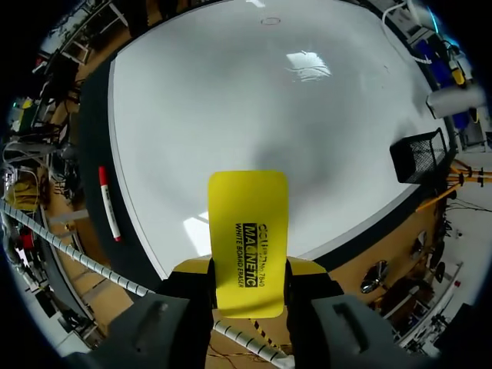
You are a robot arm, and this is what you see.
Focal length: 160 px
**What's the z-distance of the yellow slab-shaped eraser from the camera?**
0.088 metres

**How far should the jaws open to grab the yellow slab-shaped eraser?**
0.043 metres

